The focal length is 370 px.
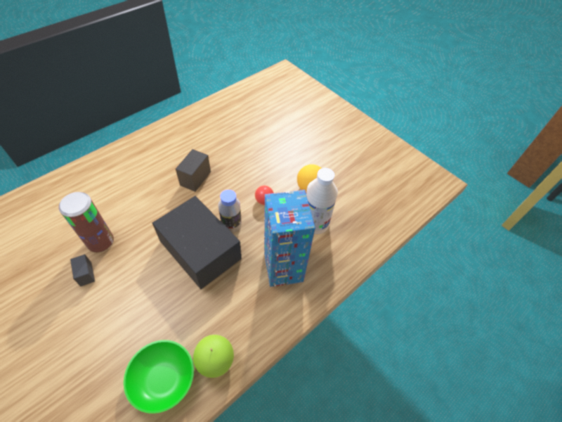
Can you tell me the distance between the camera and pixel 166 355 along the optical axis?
2.065 ft

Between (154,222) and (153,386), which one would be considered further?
(154,222)

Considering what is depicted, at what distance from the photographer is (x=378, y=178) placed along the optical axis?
889 mm

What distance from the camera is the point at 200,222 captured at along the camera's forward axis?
711mm

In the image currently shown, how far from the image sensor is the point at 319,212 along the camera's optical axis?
726mm

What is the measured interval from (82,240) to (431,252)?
132.0 centimetres

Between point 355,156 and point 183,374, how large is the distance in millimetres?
616

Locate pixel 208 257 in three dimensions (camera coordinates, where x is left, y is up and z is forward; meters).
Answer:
(0.129, -0.084, 0.668)

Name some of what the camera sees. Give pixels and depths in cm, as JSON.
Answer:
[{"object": "can", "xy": [86, 221], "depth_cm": 66.0}, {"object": "bowl", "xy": [158, 376], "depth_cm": 61.2}, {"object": "block", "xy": [82, 270], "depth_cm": 68.1}, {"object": "box", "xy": [287, 236], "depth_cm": 57.4}]

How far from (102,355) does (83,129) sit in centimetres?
150.7

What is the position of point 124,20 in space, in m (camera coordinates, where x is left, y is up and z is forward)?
(0.679, 0.829, 1.623)

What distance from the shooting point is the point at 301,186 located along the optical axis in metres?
0.82

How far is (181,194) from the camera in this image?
835mm

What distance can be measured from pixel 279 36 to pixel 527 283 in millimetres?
1997

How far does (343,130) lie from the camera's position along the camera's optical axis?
0.98 metres

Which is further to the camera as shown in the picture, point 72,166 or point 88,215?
point 72,166

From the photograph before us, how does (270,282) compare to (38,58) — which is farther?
(38,58)

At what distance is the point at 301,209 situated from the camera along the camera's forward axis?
58.6cm
